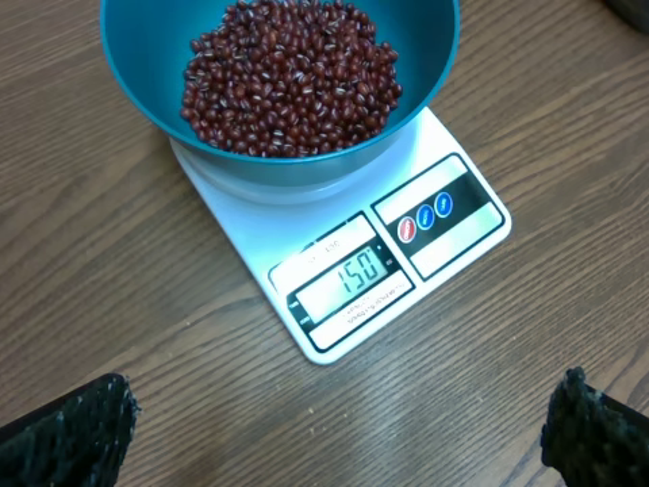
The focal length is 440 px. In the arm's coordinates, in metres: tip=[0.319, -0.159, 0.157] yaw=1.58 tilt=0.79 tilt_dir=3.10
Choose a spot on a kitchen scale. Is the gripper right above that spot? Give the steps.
Kitchen scale: at (456, 237)
Going straight down, the gripper lands at: (330, 398)
Offset right in the picture ≈ 0.074 m
Offset up in the picture ≈ 0.093 m
Picture right, in the arm's axes = (cos(yaw), sin(yaw)) = (cos(1.58), sin(1.58)) = (-0.009, 1.000)
Picture up, in the arm's axes = (-sin(yaw), cos(yaw)) = (-1.000, -0.009)
Move = offset right × picture right + offset up × picture up = 0.074 × (-0.009, 1.000) + 0.093 × (-1.000, -0.009) = (-0.094, 0.073) m
New position = tip + move = (0.319, -0.159) + (-0.094, 0.073) = (0.225, -0.086) m
Length of the move = √((-0.094)² + 0.073²) = 0.119 m
Lined up (within 0.02 m)? 0.119 ≥ 0.02, so no
